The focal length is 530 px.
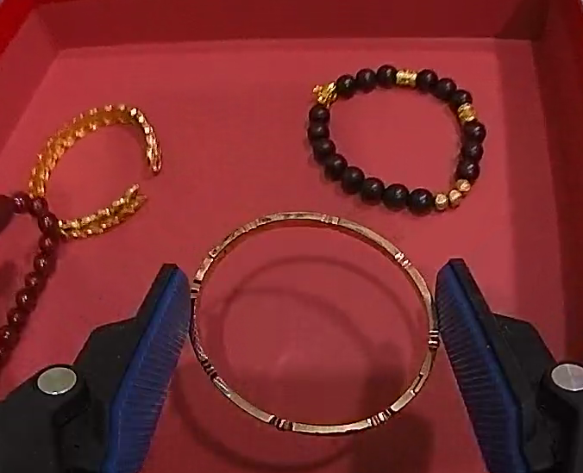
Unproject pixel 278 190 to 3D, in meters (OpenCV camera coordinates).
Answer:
(-0.004, -0.016, 0.183)

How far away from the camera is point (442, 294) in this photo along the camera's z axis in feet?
0.377

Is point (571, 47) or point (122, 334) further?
point (571, 47)

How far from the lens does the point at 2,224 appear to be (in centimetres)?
15.4

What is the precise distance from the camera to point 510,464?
0.071 metres

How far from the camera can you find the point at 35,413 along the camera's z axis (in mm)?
72

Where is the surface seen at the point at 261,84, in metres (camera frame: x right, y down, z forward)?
(-0.012, -0.060, 0.206)

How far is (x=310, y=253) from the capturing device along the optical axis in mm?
169

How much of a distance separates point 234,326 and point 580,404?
0.359 feet

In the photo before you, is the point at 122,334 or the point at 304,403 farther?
the point at 304,403

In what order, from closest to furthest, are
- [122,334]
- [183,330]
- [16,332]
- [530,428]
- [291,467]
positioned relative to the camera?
[530,428] < [122,334] < [183,330] < [291,467] < [16,332]

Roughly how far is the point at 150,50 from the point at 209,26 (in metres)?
0.032

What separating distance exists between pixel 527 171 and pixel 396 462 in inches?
4.00

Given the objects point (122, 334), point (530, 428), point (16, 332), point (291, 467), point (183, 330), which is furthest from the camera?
point (16, 332)

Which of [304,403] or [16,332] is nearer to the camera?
[304,403]

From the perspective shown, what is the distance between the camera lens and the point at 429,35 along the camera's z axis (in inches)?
7.83

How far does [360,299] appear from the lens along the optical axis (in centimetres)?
15.8

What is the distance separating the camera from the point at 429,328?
14.9 centimetres

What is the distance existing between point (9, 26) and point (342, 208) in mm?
173

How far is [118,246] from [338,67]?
0.108m

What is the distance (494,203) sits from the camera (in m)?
0.163

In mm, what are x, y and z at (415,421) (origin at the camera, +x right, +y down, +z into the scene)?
(33, 52, 138)
